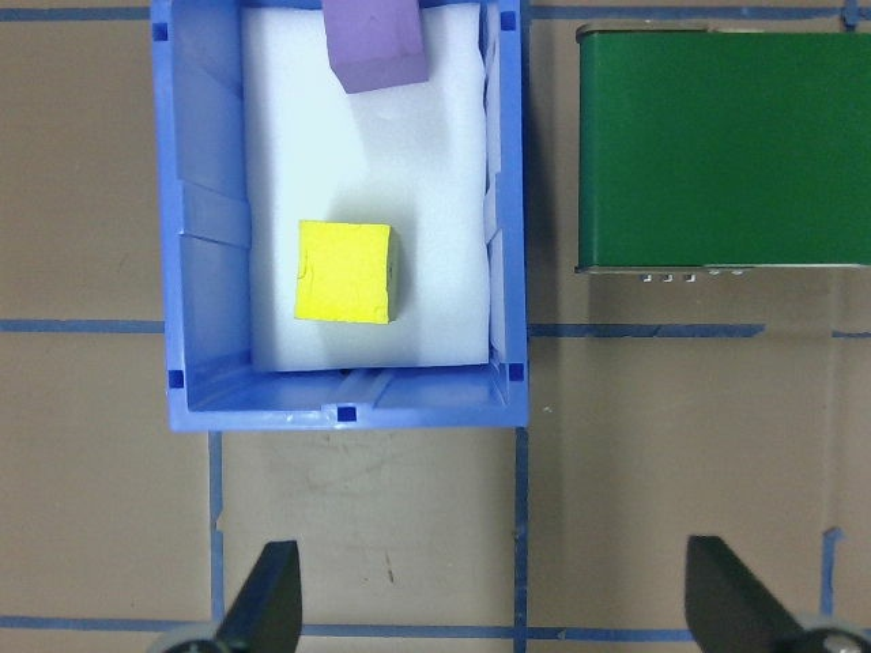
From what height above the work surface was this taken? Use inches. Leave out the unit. 19.3
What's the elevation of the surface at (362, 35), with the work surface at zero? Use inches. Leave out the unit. 3.5
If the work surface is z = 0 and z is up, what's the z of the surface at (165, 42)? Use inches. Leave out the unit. 5.5
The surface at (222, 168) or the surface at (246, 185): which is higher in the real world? surface at (222, 168)
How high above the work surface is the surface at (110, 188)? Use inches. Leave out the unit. 0.0
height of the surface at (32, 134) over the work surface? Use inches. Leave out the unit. 0.0
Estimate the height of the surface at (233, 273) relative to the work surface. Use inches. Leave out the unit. 2.6
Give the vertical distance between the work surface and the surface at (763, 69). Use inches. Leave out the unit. 2.8
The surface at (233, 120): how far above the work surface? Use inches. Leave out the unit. 2.1
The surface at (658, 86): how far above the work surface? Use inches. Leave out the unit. 2.8
